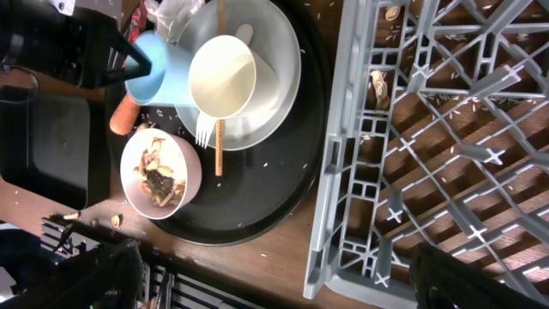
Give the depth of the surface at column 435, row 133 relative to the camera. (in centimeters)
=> 26.8cm
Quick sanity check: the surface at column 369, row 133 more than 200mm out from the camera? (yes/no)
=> Yes
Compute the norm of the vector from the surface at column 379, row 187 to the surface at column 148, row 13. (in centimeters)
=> 35.8cm
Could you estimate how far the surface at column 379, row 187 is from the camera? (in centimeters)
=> 28.5cm
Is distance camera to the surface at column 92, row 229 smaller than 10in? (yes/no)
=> No
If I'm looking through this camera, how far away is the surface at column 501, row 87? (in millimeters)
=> 195mm
